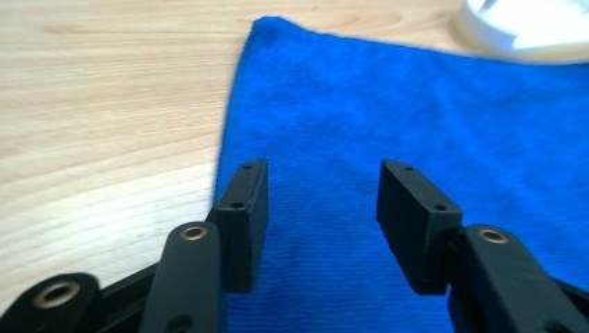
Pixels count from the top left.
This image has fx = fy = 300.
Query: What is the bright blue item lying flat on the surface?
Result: A cloth, perhaps a towel
Query: Depth check: which is nearer the camera, the surface at (470, 65) or the blue cloth seen at (417, 139)?
Result: The blue cloth seen at (417, 139).
Query: For the surface at (234, 52) and the surface at (136, 196), which is farther from the camera?
Result: The surface at (234, 52).
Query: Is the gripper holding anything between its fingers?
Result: No, the gripper's fingers are open and hold nothing.
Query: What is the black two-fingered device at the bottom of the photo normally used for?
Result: It is used for grasping and picking up objects.
Query: Find the distance between the surface at (247, 120) and the camera. Round it. Spell it out.
Result: Seven inches.
